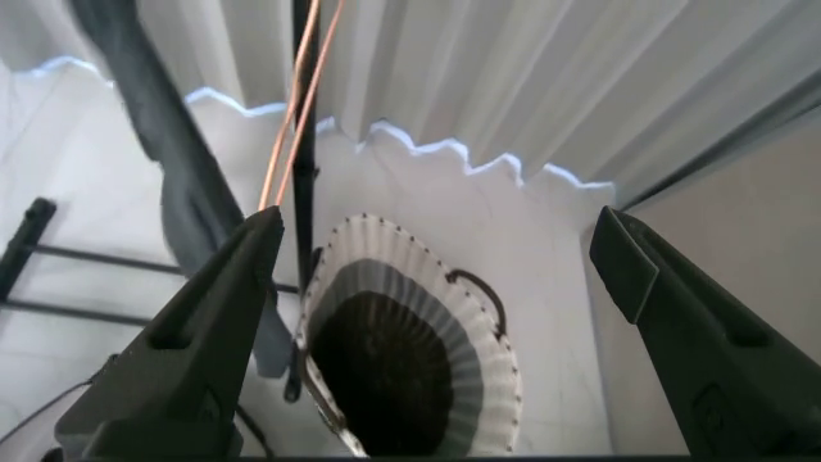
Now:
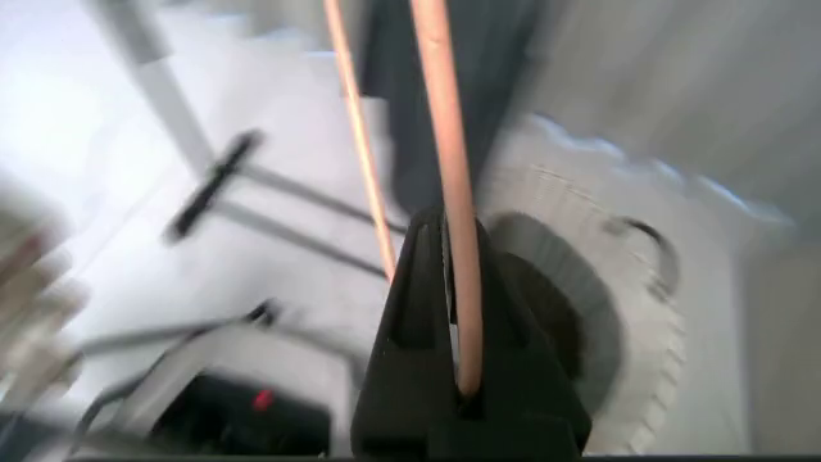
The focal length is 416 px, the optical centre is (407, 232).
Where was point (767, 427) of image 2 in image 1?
[614, 385]
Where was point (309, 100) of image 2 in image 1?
[111, 147]
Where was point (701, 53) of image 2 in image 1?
[510, 58]
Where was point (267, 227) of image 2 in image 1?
[86, 319]
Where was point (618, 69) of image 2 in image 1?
[441, 78]
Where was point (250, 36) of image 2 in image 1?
[10, 72]
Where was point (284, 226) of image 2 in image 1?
[108, 312]
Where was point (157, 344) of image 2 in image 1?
out of view
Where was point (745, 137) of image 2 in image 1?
[564, 128]
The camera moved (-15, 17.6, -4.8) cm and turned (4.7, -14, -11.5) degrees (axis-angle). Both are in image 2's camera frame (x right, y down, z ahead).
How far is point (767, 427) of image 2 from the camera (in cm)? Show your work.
Same point in image 1: (614, 385)
Lens distortion: small
With the camera's turn undone = (614, 385) rotated by (-4.7, 14, 11.5) degrees = (725, 514)
Shift in y = 514 - 427 = 87 px
Pixels from centre = 514 - 232 = 282 px
Depth = (focal length * move down - pixels from centre * move ahead) / shift = (416 * 17.6 - 282 * (-4.8)) / 87 = (7321.6 - (-1353.6)) / 87 = 8675.2 / 87 = 99.7 cm
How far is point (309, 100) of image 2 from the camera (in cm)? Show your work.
Same point in image 1: (111, 147)
Lens distortion: small
With the camera's turn undone = (111, 147) rotated by (-4.7, 14, 11.5) degrees = (262, 150)
Shift in y = 150 - 100 = 50 px
Pixels from centre = 150 - 232 = -82 px
Depth = (focal length * move down - pixels from centre * move ahead) / shift = (416 * 17.6 - (-82) * (-4.8)) / 50 = (7321.6 - 393.6) / 50 = 6928 / 50 = 138.6 cm
